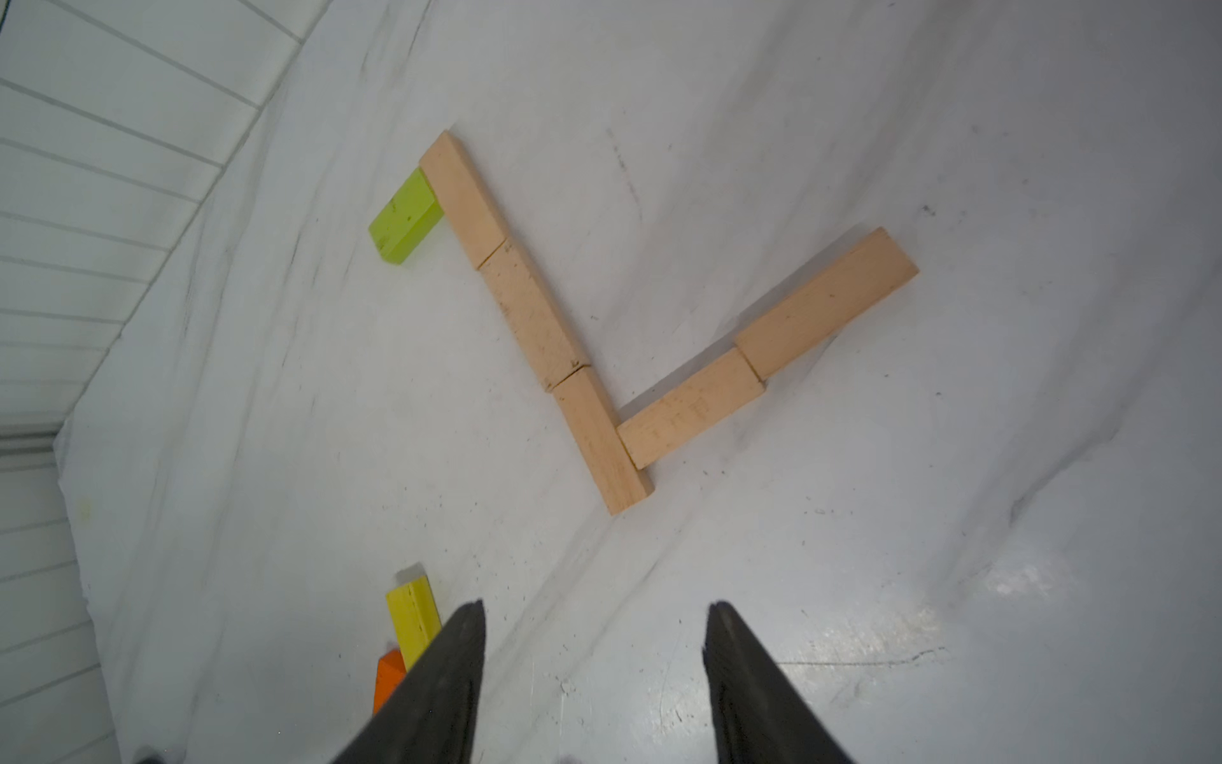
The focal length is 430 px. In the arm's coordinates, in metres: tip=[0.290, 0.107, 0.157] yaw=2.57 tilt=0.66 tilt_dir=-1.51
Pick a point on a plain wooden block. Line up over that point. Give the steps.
Plain wooden block: pixel (872, 272)
Spot straight below the gripper: (710, 500)
Error right in the picture ≈ 0.072 m
Error up in the picture ≈ 0.100 m
Picture right, in the arm's axes = (cos(yaw), sin(yaw)) = (cos(2.57), sin(2.57)) = (-0.841, 0.541)
Picture up, in the arm's axes = (-sin(yaw), cos(yaw)) = (-0.541, -0.841)
Move = error right × picture right + error up × picture up = 0.072 × (-0.841, 0.541) + 0.100 × (-0.541, -0.841) = (-0.115, -0.045) m
New position = tip + move = (0.290, 0.107) + (-0.115, -0.045) = (0.175, 0.062) m
Length of the move = √((-0.115)² + (-0.045)²) = 0.123 m
Lined up to begin with (within 0.02 m)? 0.123 ≥ 0.02, so no
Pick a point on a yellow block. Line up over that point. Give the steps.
Yellow block: pixel (409, 600)
Spot straight below the gripper: (710, 500)
Error right in the picture ≈ -0.200 m
Error up in the picture ≈ -0.080 m
Picture right, in the arm's axes = (cos(yaw), sin(yaw)) = (cos(2.57), sin(2.57)) = (-0.841, 0.541)
Picture up, in the arm's axes = (-sin(yaw), cos(yaw)) = (-0.541, -0.841)
Move = error right × picture right + error up × picture up = -0.200 × (-0.841, 0.541) + (-0.080) × (-0.541, -0.841) = (0.211, -0.041) m
New position = tip + move = (0.290, 0.107) + (0.211, -0.041) = (0.501, 0.066) m
Length of the move = √(0.211² + (-0.041)²) = 0.215 m
Lined up to begin with (within 0.02 m)? 0.215 ≥ 0.02, so no
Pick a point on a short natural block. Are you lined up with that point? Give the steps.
Short natural block: pixel (460, 189)
Spot straight below the gripper: (710, 500)
Error right in the picture ≈ -0.152 m
Error up in the picture ≈ 0.176 m
Picture right, in the arm's axes = (cos(yaw), sin(yaw)) = (cos(2.57), sin(2.57)) = (-0.841, 0.541)
Picture up, in the arm's axes = (-sin(yaw), cos(yaw)) = (-0.541, -0.841)
Move = error right × picture right + error up × picture up = -0.152 × (-0.841, 0.541) + 0.176 × (-0.541, -0.841) = (0.033, -0.230) m
New position = tip + move = (0.290, 0.107) + (0.033, -0.230) = (0.323, -0.123) m
Length of the move = √(0.033² + (-0.230)²) = 0.232 m
Lined up (within 0.02 m)? 0.232 ≥ 0.02, so no
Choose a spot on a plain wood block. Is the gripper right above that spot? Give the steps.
Plain wood block: pixel (723, 386)
Spot straight below the gripper: (710, 500)
Error right in the picture ≈ 0.010 m
Error up in the picture ≈ 0.055 m
Picture right, in the arm's axes = (cos(yaw), sin(yaw)) = (cos(2.57), sin(2.57)) = (-0.841, 0.541)
Picture up, in the arm's axes = (-sin(yaw), cos(yaw)) = (-0.541, -0.841)
Move = error right × picture right + error up × picture up = 0.010 × (-0.841, 0.541) + 0.055 × (-0.541, -0.841) = (-0.038, -0.041) m
New position = tip + move = (0.290, 0.107) + (-0.038, -0.041) = (0.252, 0.066) m
Length of the move = √((-0.038)² + (-0.041)²) = 0.056 m
Lined up (within 0.02 m)? 0.056 ≥ 0.02, so no
